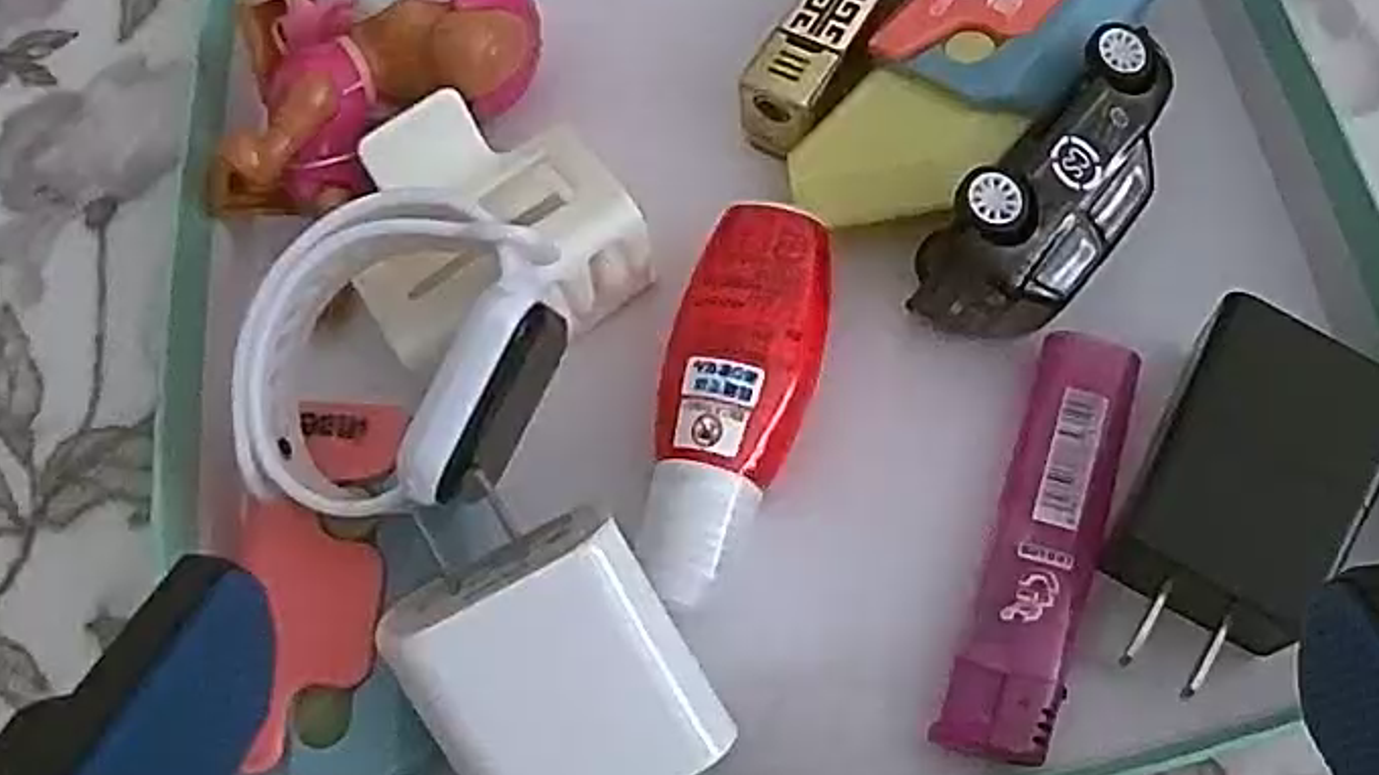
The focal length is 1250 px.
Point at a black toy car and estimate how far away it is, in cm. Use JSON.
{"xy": [1031, 224], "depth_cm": 21.6}
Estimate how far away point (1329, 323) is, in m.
0.237
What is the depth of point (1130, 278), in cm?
24.4
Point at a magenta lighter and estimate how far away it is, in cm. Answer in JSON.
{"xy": [1008, 682], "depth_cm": 19.4}
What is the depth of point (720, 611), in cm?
21.2
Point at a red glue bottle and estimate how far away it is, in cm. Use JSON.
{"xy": [749, 333], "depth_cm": 21.8}
